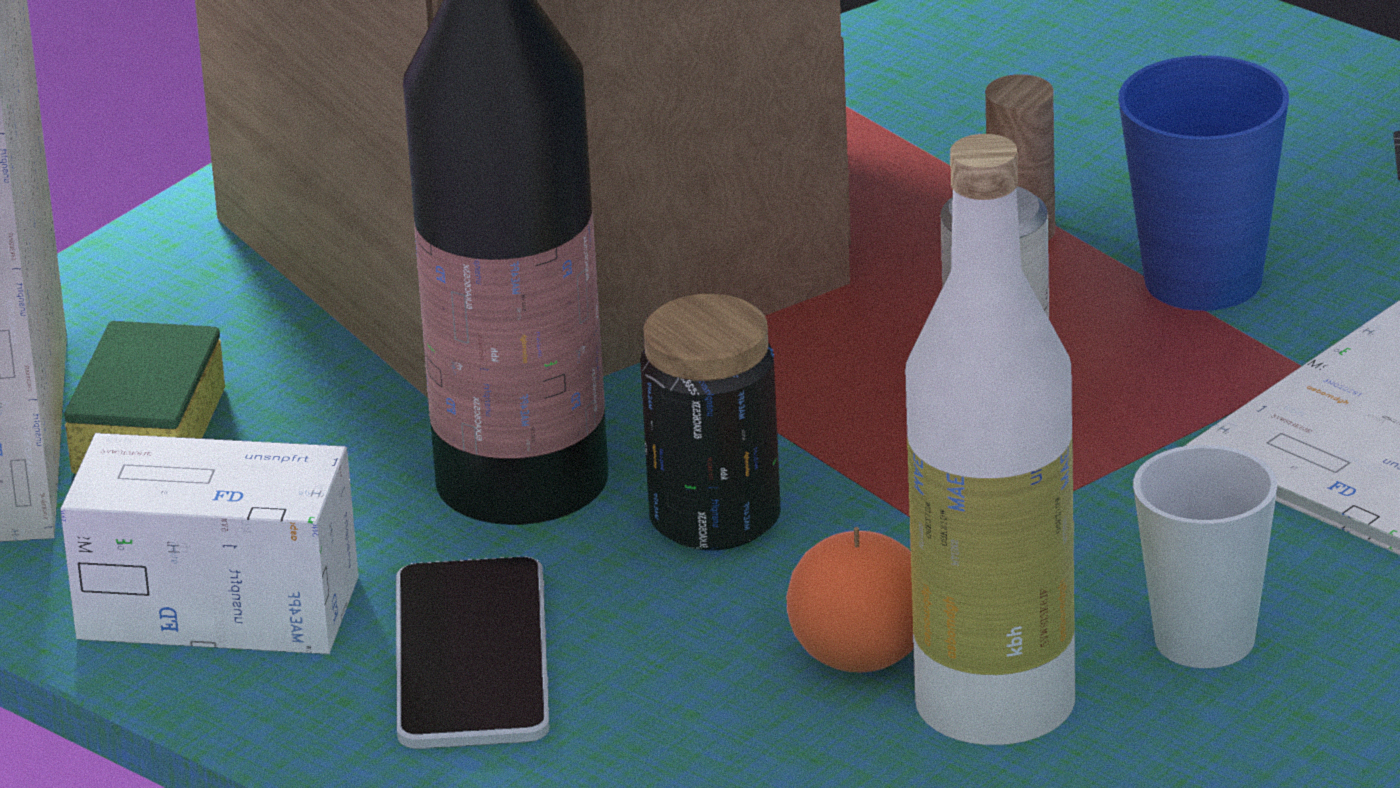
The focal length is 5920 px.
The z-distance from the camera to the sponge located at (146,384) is 302 cm.
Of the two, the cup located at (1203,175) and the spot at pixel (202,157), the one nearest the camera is the cup located at (1203,175).
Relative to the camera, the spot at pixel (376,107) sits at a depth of 300 cm.
